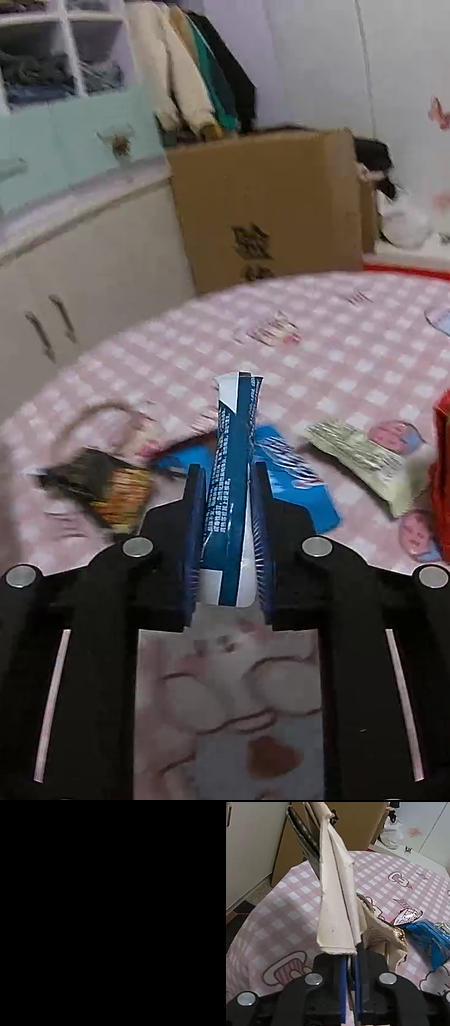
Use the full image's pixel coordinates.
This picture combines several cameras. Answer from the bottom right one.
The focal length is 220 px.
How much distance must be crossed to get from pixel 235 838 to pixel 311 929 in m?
0.716

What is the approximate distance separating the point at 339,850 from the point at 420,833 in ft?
5.617

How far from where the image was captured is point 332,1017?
6.7 cm

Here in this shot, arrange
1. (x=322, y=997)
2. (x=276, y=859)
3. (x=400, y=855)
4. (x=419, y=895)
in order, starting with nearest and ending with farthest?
(x=322, y=997) → (x=419, y=895) → (x=276, y=859) → (x=400, y=855)

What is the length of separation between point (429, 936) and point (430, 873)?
29.5cm

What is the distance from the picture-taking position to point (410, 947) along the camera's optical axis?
0.278 metres

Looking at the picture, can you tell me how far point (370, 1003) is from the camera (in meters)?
0.069

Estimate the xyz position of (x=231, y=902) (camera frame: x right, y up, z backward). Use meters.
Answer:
(-0.538, 0.044, -1.001)

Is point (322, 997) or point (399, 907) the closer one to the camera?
point (322, 997)

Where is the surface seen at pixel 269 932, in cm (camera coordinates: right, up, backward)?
(-7.2, -2.0, -21.9)

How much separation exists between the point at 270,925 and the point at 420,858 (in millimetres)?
1564

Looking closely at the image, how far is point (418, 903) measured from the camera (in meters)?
0.371

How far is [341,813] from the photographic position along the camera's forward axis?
37.98 inches

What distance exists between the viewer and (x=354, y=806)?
3.042 ft

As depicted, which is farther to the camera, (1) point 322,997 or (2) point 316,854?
(2) point 316,854

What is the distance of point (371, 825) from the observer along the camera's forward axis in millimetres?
968

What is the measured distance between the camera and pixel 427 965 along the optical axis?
0.262 m
